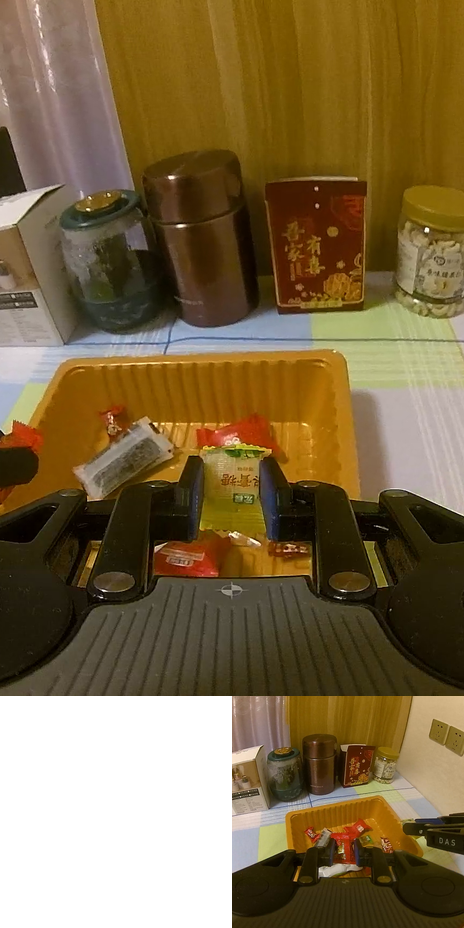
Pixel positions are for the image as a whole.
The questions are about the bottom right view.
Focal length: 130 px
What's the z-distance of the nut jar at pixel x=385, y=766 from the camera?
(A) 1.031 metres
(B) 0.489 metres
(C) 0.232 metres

B

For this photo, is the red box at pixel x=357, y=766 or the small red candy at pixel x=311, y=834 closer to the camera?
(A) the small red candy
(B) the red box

A

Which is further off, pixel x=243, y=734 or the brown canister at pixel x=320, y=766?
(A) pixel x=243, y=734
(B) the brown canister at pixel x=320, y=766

A

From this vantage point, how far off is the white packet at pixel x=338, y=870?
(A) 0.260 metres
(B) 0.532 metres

A

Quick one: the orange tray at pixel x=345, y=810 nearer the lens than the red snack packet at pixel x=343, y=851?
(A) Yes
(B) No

B

